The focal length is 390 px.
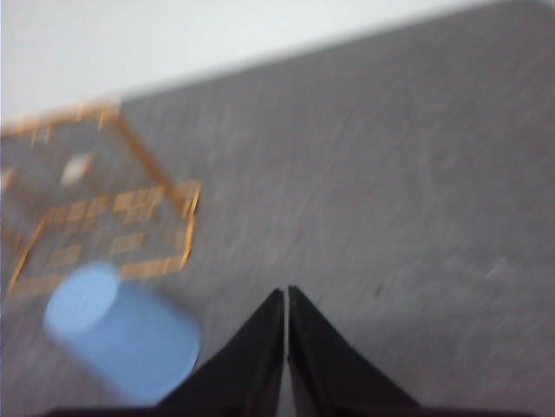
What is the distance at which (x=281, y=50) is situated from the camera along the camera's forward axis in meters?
0.720

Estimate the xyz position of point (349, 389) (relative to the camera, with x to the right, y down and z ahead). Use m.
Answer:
(0.012, 0.033, 0.071)

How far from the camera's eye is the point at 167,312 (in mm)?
339

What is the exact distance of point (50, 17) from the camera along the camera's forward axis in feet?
2.207

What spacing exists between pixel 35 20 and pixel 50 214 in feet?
1.195

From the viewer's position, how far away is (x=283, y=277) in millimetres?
382

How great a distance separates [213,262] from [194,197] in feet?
0.376

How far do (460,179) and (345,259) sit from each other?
0.150 meters

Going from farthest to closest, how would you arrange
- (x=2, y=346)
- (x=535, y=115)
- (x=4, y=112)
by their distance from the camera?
1. (x=4, y=112)
2. (x=535, y=115)
3. (x=2, y=346)

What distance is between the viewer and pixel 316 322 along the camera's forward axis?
10.0cm

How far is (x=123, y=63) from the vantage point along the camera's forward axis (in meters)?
0.731

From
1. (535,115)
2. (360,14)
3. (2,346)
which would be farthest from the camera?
(360,14)

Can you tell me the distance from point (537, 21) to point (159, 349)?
0.665 m

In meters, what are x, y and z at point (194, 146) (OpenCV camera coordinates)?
(-0.134, -0.091, 0.584)

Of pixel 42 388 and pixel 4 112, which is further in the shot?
pixel 4 112

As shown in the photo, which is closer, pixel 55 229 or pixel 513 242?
pixel 513 242

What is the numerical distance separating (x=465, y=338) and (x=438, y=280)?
2.12 inches

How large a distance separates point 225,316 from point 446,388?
194mm

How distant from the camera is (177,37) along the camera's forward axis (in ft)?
2.296

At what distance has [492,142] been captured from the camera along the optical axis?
1.426 ft

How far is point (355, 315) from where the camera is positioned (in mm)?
337

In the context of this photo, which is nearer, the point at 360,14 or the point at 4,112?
the point at 360,14

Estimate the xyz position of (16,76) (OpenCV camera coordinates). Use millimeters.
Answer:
(-507, -247, 743)
